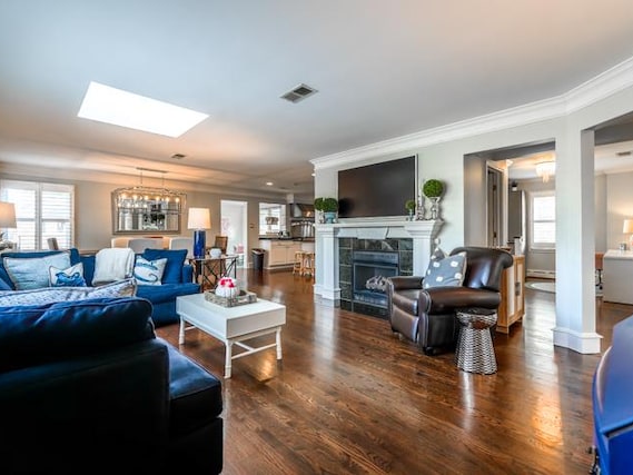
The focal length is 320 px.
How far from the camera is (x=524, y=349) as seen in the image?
299cm

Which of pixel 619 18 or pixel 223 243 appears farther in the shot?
pixel 223 243

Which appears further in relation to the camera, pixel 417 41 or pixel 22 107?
pixel 22 107

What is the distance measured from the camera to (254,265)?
9.59 meters

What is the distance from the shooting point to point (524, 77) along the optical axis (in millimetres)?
2606

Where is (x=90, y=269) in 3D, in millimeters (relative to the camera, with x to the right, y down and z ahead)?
(-2784, 399, 4081)

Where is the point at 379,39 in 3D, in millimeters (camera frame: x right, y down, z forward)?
(426, -1316, 2109)

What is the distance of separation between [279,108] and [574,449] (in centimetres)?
342

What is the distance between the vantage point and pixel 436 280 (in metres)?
3.29

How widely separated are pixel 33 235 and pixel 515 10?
8.46 meters

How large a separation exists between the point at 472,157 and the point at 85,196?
307 inches

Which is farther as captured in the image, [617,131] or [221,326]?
[617,131]

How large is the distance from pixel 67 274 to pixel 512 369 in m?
4.39

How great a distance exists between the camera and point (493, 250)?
10.8 feet

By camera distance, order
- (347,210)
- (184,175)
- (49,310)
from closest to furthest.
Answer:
(49,310)
(347,210)
(184,175)

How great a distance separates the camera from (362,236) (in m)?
4.80

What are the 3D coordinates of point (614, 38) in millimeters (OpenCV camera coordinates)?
(1995, -1331, 2054)

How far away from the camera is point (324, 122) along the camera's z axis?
12.3 feet

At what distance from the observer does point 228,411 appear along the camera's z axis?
6.71ft

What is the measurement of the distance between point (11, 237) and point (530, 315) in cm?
904

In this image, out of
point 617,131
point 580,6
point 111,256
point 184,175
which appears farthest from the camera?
point 184,175

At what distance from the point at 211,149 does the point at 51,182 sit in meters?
4.27

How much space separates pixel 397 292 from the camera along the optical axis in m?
3.39
